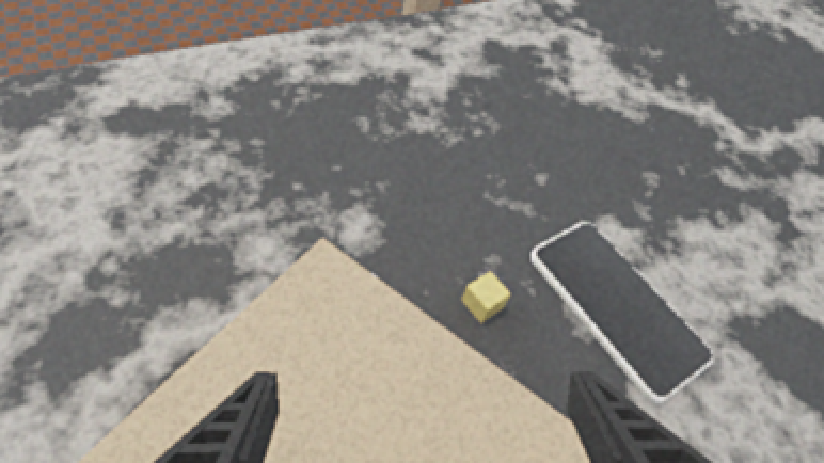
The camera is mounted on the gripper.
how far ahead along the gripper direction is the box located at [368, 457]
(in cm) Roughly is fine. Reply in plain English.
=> The forward distance from the fingertips along the gripper's axis to the box located at [368, 457] is 10 centimetres.
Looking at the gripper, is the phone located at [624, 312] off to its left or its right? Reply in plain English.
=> The phone located at [624, 312] lies to the gripper's right.
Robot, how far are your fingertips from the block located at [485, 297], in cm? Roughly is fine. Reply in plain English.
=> The straight-line distance between the gripper tips and the block located at [485, 297] is 26 centimetres.
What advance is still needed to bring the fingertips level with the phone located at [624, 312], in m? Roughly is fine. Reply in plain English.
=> Along the gripper's pointing direction, the phone located at [624, 312] lies ahead of the fingertips by 0.26 metres.
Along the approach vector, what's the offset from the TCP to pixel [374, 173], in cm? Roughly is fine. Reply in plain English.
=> Ignoring sideways offset, pixel [374, 173] is ahead of the fingertips along the tool axis by 35 centimetres.
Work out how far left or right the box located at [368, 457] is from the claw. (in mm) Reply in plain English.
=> Relative to the jaws, the side-to-side position of the box located at [368, 457] is 23 millimetres left.
